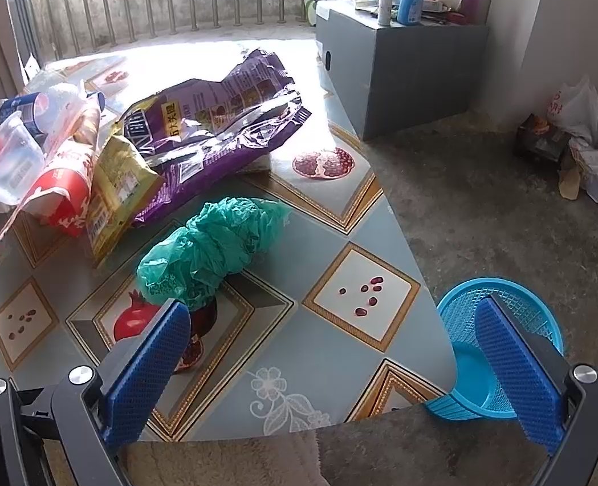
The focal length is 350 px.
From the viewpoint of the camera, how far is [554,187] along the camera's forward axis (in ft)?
3.276

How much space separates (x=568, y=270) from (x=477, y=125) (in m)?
0.712

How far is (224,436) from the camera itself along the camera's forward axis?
189 millimetres

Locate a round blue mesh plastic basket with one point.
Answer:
(470, 302)

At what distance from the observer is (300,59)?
1.660ft

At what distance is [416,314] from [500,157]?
1132 millimetres

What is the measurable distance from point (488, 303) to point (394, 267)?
171mm

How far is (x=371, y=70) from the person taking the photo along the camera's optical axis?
938 mm

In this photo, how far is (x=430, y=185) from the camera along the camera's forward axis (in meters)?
1.008

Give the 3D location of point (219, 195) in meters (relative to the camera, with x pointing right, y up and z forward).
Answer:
(-0.073, 0.043, 0.317)

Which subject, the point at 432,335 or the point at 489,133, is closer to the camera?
the point at 432,335

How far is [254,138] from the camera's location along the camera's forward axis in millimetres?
265

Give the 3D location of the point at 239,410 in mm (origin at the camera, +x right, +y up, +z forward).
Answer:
(-38, -105, 200)

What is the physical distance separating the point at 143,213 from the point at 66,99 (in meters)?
0.259

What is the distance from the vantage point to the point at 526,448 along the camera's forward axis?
1.732ft

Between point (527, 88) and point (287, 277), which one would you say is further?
point (527, 88)

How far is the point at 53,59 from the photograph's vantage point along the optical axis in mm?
1533

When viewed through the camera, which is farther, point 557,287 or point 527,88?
point 527,88

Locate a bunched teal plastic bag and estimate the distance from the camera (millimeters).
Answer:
[212,250], 232 millimeters
